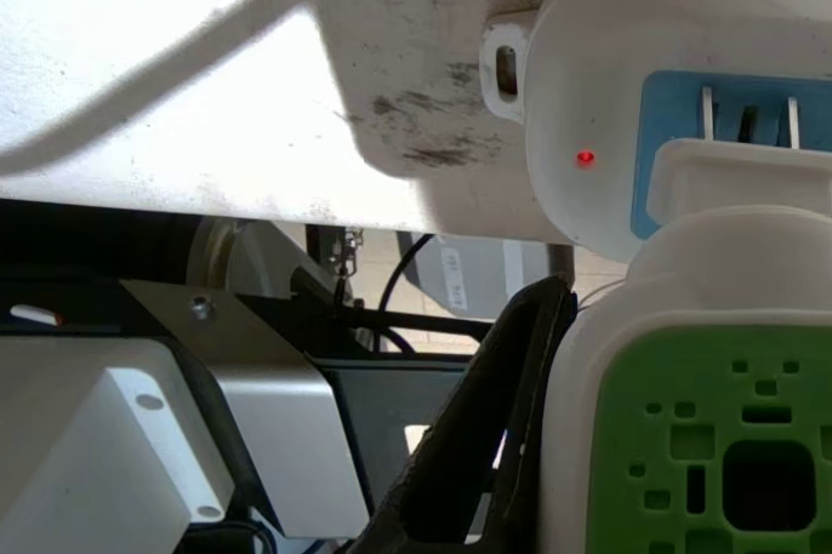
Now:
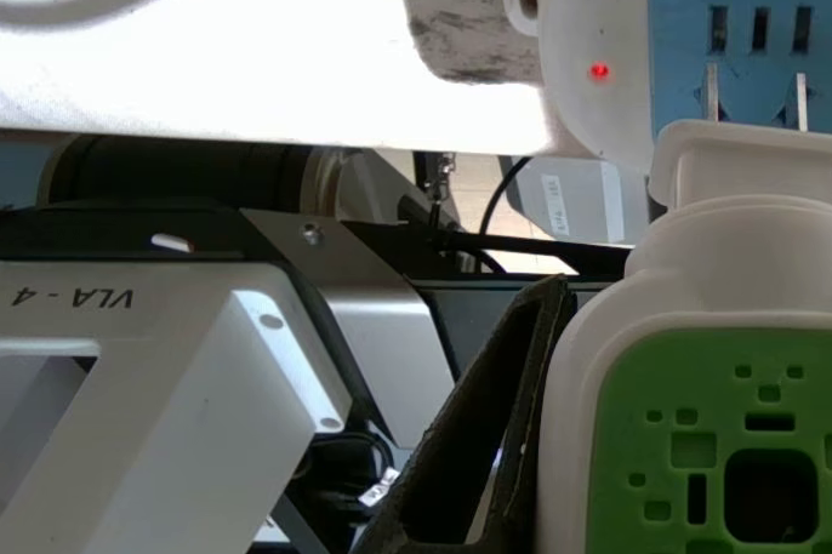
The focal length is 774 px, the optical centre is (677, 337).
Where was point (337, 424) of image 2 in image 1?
[216, 513]
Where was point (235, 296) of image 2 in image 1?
[109, 374]
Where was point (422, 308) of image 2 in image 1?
[324, 388]
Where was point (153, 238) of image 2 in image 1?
[12, 309]
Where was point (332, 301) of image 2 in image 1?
[223, 380]
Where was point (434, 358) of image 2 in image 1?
[334, 440]
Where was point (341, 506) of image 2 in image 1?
out of view
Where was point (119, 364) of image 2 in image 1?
out of view
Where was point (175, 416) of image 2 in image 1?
[28, 511]
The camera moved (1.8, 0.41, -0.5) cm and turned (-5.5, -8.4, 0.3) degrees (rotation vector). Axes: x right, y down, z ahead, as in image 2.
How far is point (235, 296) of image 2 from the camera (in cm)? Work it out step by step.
Match in image 1: (109, 374)
Lens distortion: too large to triangulate
Estimated depth ≈ 39.2 cm
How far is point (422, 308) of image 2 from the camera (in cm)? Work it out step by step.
Match in image 1: (324, 388)
Lens distortion: small
Without the rotation = (324, 388) rotated by (5.5, 8.4, -0.3) degrees = (454, 314)
Shift in x = 454 - 422 = 32 px
Pixels from centre = 454 - 677 = -223 px
Depth = (focal length · move right - pixels from centre · move ahead) / shift = (774 · 1.8 - (-223) · (-0.5)) / 32 = (1393.2 - 111.5) / 32 = 1281.7 / 32 = 40.1 cm
